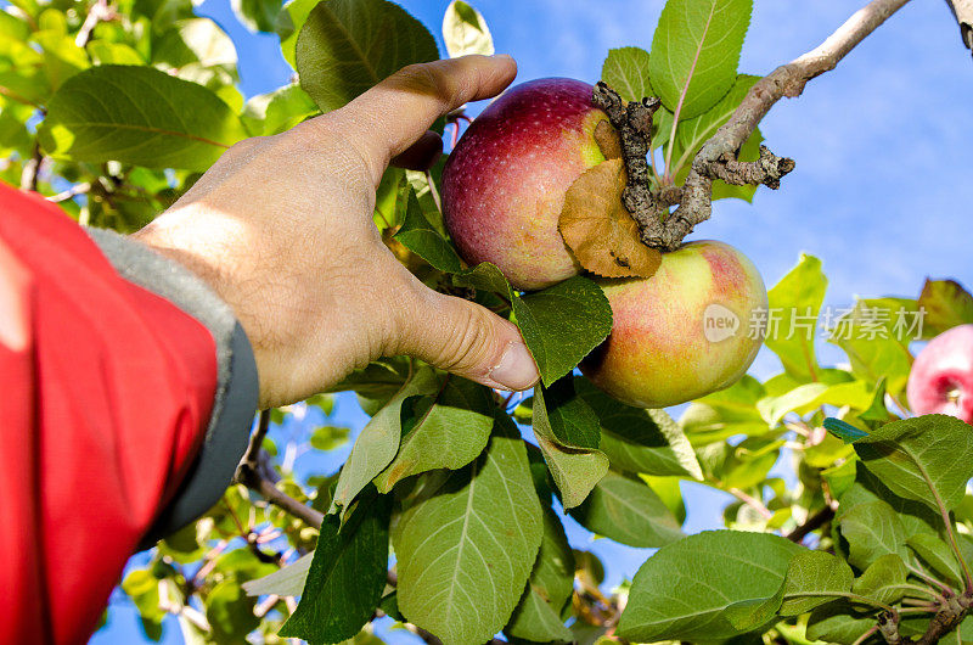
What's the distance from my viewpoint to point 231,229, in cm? Around 29.9 centimeters.
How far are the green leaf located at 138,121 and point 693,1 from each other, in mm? Around 227 millimeters.
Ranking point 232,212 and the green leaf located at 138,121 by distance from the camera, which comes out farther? The green leaf located at 138,121.
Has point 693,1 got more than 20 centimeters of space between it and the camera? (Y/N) Y.
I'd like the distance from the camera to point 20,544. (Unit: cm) Around 21.9 centimeters.
